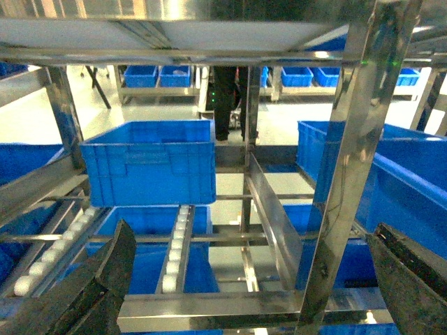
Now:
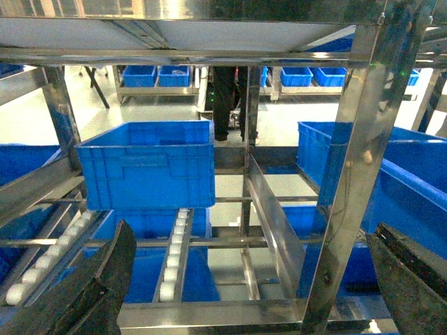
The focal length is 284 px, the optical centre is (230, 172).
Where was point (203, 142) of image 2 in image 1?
[204, 140]
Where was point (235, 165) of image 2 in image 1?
[235, 164]
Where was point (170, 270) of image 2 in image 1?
[172, 263]
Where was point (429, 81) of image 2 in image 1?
[427, 80]
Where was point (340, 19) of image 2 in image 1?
[334, 20]
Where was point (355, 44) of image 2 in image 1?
[348, 43]
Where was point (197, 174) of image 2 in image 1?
[198, 172]
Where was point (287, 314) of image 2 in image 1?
[285, 305]
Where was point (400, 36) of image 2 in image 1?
[390, 36]
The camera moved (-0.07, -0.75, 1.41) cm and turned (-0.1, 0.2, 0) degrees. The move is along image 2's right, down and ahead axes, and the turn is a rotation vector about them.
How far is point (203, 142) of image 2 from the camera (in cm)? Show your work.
Match in image 1: (204, 140)
Lens distortion: small
Corrected for the turn = (204, 140) rotated by (0.1, -0.2, 0) degrees = (203, 139)
Shift in y = 139 - 142 = -3 px, too small to triangulate
Depth ~ 108.4 cm
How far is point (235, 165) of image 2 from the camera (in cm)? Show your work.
Match in image 1: (235, 164)
Lens distortion: small
Corrected for the turn = (235, 164) rotated by (0.1, -0.2, 0) degrees = (234, 164)
Shift in x = 234 - 235 = -1 px, too small to triangulate
Depth ~ 112.9 cm
